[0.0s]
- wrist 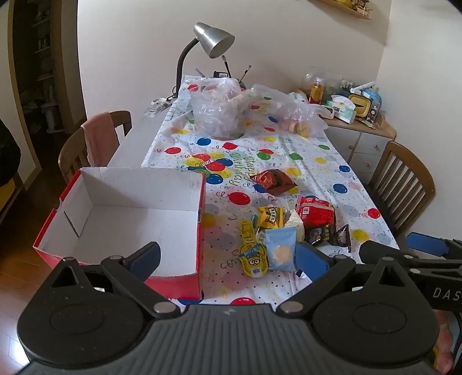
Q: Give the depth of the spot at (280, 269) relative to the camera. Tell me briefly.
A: Roughly 372mm from the viewpoint.
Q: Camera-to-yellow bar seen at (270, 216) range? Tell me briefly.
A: Around 423mm.
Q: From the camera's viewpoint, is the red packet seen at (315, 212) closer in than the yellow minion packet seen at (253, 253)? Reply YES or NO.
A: NO
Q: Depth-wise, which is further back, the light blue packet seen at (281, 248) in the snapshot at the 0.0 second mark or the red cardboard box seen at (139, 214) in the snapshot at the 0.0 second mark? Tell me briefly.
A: The red cardboard box.
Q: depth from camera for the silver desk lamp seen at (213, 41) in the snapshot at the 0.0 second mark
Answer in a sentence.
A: The camera is 687mm from the silver desk lamp seen at (213, 41) in the snapshot at the 0.0 second mark.
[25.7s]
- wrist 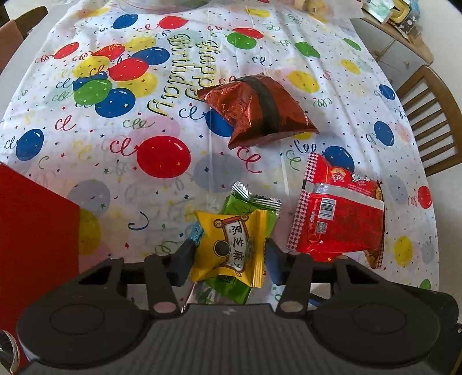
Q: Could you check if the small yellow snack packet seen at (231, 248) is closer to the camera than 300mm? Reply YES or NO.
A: YES
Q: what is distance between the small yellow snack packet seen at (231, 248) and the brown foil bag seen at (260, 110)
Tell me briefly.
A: Close to 110mm.
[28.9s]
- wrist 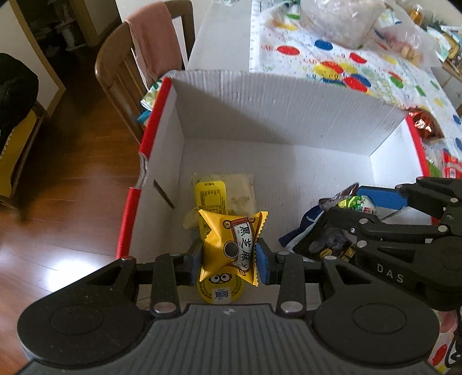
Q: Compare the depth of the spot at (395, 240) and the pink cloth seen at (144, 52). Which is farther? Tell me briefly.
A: Farther: the pink cloth seen at (144, 52)
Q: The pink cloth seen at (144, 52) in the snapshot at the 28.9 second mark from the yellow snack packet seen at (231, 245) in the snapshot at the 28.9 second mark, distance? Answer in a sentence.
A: My estimate is 616mm.
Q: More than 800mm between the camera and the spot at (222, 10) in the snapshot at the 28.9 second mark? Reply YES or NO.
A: NO
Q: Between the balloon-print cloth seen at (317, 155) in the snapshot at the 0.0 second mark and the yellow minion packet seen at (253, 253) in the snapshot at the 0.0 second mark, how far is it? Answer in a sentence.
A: I get 483mm.
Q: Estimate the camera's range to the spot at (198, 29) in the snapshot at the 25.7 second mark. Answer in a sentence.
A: I'd estimate 251mm.
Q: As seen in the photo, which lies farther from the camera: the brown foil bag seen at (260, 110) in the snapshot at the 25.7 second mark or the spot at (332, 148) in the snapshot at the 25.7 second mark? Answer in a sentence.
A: The spot at (332, 148) in the snapshot at the 25.7 second mark is the farther one.
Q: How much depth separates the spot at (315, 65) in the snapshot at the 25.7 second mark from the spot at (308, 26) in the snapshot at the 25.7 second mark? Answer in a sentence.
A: The spot at (308, 26) in the snapshot at the 25.7 second mark is farther by 45mm.
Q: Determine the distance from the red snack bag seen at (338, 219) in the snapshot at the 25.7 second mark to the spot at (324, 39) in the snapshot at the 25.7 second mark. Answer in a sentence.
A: It's about 355mm.
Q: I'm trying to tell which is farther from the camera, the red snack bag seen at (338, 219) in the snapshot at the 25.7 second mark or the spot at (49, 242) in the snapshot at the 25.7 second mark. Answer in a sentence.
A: The more distant is the red snack bag seen at (338, 219) in the snapshot at the 25.7 second mark.
